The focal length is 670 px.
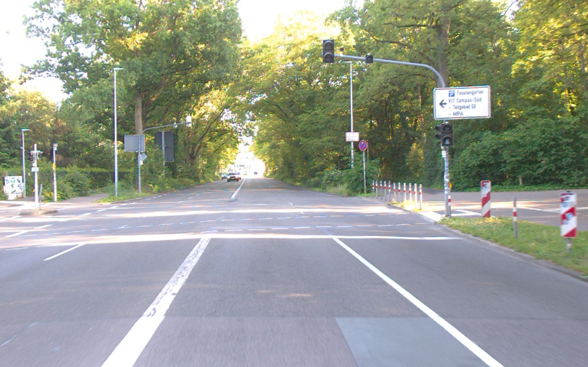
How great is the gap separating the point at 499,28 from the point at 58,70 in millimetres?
35880

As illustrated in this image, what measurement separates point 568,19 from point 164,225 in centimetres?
1533

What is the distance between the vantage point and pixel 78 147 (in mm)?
74339

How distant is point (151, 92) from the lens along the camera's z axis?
53.3 meters

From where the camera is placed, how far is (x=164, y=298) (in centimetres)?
813

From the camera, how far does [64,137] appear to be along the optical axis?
77548 mm

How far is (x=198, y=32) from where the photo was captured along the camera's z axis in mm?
50998

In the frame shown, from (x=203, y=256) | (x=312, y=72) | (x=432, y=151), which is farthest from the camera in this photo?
(x=312, y=72)

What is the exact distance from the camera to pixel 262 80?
67427mm

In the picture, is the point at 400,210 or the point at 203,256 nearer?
the point at 203,256

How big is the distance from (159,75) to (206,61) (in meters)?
9.56

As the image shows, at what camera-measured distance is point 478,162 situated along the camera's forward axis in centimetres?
4032

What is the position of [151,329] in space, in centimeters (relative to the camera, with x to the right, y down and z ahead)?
(-139, 136, 647)

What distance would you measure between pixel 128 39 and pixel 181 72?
7636 mm

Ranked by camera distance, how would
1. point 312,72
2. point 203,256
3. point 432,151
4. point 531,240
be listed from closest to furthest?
point 203,256 → point 531,240 → point 432,151 → point 312,72

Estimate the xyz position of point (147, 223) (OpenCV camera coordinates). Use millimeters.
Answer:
(-4974, 1277, 22357)

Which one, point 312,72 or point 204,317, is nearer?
point 204,317

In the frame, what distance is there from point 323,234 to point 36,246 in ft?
23.2

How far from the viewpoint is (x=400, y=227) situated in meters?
19.0

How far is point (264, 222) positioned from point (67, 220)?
9054 mm

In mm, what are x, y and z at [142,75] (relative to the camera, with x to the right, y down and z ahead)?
(-11534, -7838, 50318)

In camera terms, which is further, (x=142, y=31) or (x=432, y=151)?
(x=142, y=31)

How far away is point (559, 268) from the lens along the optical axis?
1137cm
